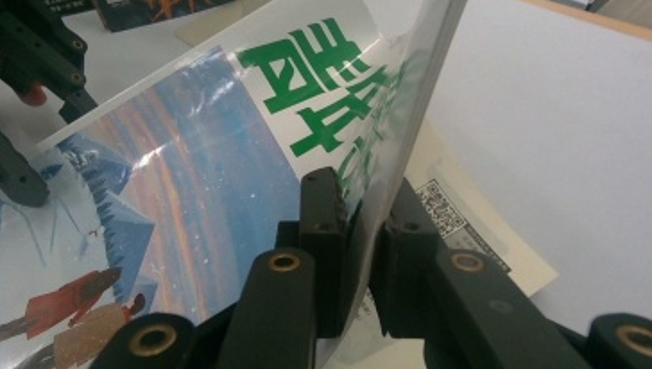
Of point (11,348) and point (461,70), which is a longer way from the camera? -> I'd go with point (461,70).
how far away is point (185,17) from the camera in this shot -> Looks like 36.7 cm.
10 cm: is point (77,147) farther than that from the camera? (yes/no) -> Yes
